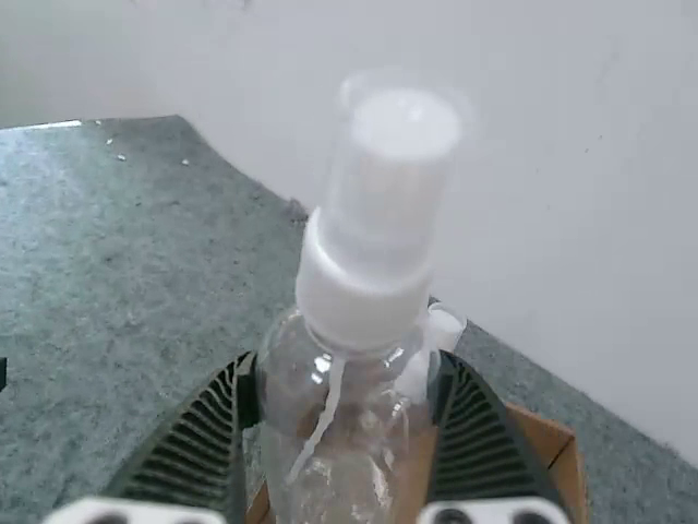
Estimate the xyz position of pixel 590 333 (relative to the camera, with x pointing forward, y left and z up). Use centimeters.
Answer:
(42.7, -21.1, -6.4)

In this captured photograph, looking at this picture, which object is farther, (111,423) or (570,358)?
(570,358)

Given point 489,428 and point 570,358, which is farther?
point 570,358

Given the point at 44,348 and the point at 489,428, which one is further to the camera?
the point at 44,348

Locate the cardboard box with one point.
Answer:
(545,452)

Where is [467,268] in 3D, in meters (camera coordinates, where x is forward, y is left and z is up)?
(0.485, -0.121, -0.009)

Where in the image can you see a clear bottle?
(340,460)

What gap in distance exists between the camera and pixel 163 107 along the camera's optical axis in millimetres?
660

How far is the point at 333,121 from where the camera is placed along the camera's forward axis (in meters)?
0.502

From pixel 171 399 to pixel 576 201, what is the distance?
33.2cm

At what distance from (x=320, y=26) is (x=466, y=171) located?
195mm

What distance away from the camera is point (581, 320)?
1.404 ft

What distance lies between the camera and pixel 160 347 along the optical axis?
0.339 m

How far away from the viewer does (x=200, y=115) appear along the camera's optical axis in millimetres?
621

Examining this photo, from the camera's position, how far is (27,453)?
26.3 cm

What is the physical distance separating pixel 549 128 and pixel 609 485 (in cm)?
27.1

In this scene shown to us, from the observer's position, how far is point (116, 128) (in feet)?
1.924

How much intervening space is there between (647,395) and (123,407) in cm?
40.6

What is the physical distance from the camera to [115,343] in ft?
1.097
